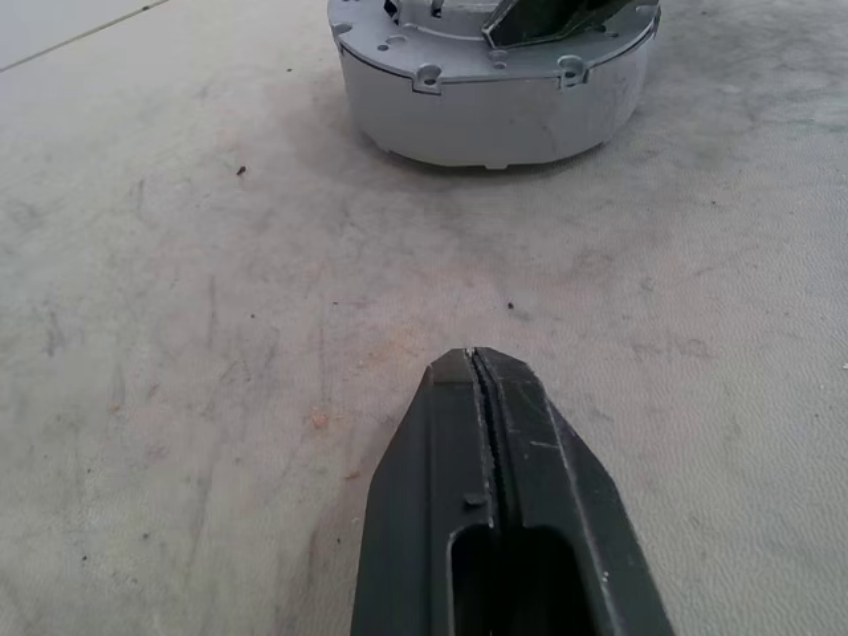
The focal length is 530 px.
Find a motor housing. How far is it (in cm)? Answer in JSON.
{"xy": [493, 100], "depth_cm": 11.8}
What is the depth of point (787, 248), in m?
0.109
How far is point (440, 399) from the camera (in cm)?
7.8
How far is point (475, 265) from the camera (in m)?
0.114
